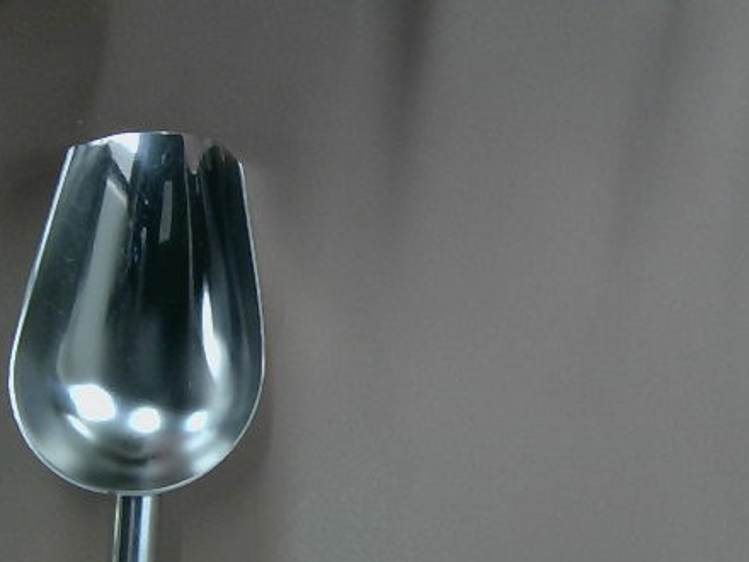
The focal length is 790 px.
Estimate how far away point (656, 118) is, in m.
0.346
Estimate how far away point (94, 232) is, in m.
0.314
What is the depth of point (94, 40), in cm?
33.0
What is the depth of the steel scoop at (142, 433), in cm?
30.0
